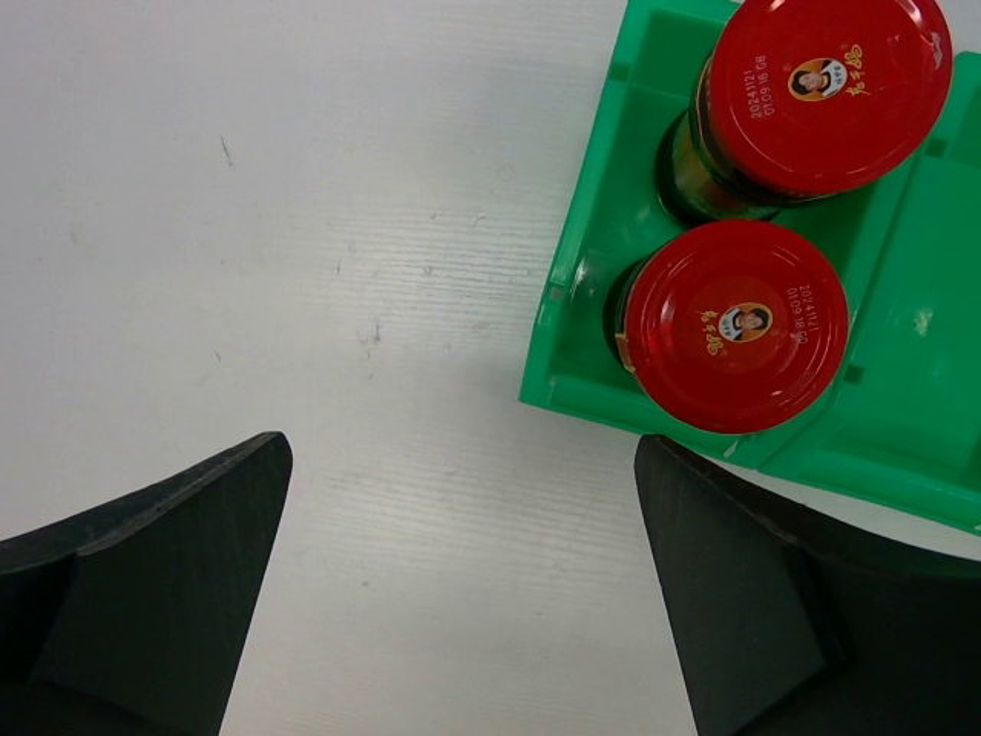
the red cap near (738, 310) breadth - 2.5 in.
which nearer the green tray near (891, 436) vs the red cap near (738, 310) - The red cap.
